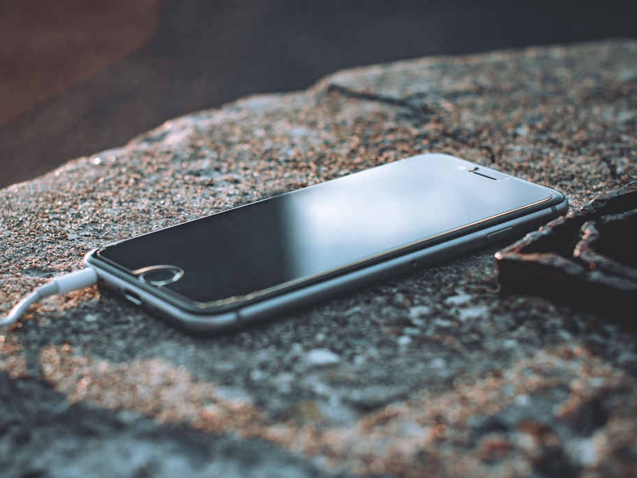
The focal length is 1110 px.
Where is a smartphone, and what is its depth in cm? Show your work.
Pixel: (321, 240)
Edges: (100, 284), (556, 191)
Size in the image = √((556 - 100)² + (284 - 191)²) = 465 px
Real size ≈ 11.9 cm
Distance from the camera = focal length × real size / size in the image = 1110 × 11.9 / 465 = 28.4 cm
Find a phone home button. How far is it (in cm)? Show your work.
Pixel: (160, 274)
Edges: (133, 274), (184, 273)
Size in the image = √((184 - 133)² + (274 - 273)²) = 51 px
Real size ≈ 1.2 cm
Distance from the camera = focal length × real size / size in the image = 1110 × 1.2 / 51 = 26.1 cm
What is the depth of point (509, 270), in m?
0.264
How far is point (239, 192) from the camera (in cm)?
34.6
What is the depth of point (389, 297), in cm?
27.1
